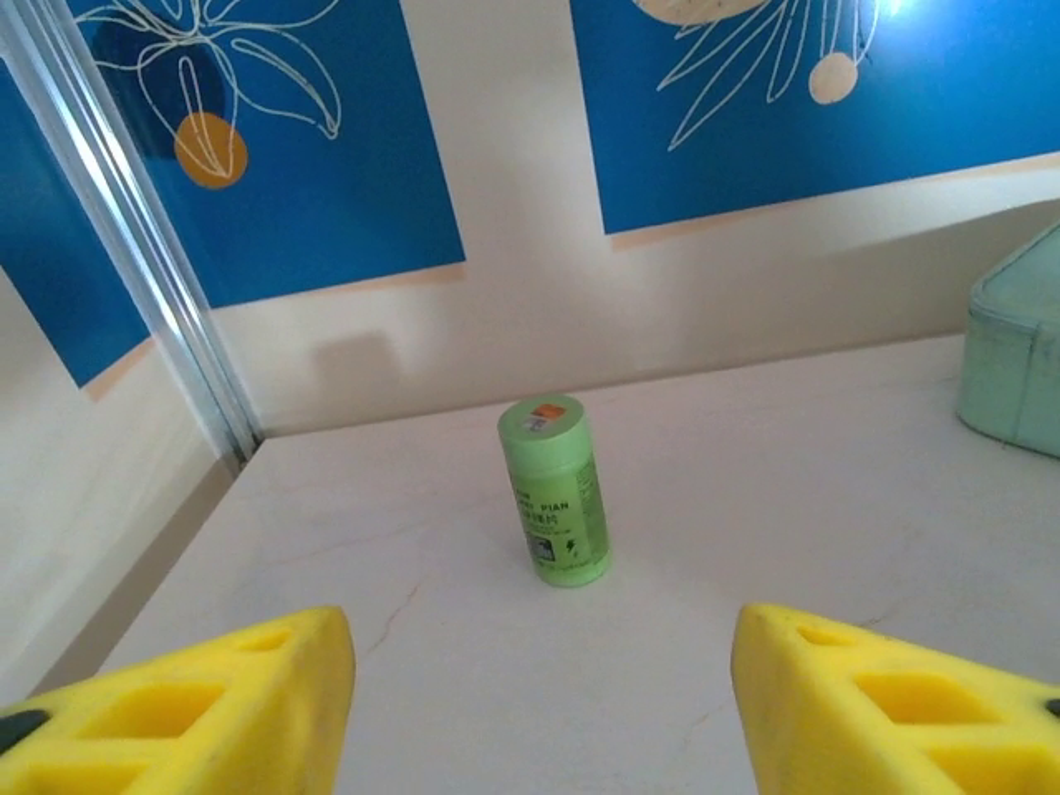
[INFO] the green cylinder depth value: 35 cm
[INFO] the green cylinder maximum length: 11 cm
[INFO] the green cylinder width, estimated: 5 cm
